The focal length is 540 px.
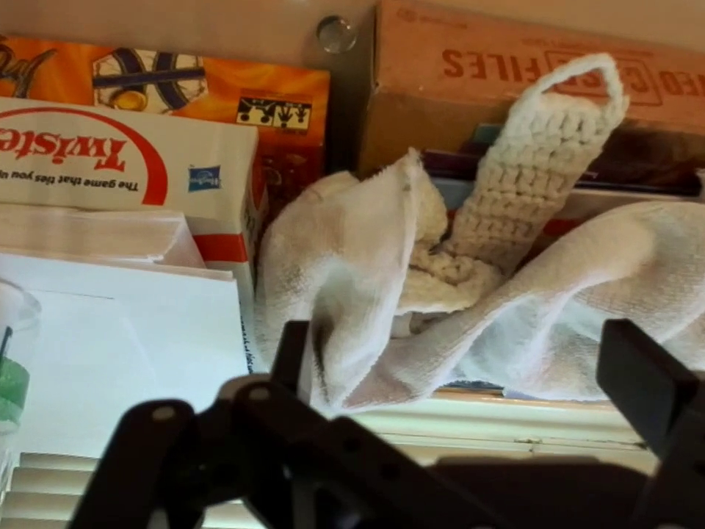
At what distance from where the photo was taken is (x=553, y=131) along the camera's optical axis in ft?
0.695

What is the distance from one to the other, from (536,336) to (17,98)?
0.237m

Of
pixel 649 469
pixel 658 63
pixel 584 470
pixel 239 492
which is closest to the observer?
pixel 584 470

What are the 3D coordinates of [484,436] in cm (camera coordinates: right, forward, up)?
(11.9, 48.5, -15.6)

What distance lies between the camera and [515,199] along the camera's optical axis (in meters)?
0.238

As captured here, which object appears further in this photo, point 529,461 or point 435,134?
point 435,134

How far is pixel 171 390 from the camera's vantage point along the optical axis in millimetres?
318

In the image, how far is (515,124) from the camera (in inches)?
8.11

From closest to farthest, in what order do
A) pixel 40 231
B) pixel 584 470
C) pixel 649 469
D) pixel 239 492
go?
pixel 584 470
pixel 239 492
pixel 40 231
pixel 649 469

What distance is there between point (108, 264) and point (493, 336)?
6.79 inches

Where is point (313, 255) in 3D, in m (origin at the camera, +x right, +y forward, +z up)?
(-0.014, 0.193, 0.003)

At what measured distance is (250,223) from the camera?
0.727ft

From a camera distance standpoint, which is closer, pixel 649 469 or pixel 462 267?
pixel 462 267

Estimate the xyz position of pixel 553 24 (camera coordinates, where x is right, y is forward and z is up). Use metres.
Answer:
(0.088, 0.236, 0.105)

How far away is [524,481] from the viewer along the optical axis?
9.0 centimetres

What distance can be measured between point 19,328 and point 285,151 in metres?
0.130

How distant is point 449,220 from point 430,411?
0.266 meters

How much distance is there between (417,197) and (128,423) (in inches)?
5.37

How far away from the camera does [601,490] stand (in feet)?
0.289

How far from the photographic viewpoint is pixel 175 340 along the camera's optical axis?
25.7 centimetres

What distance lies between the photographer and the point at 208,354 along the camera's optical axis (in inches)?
10.63

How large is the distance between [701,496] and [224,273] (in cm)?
16.3

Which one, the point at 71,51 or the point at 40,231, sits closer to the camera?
the point at 40,231
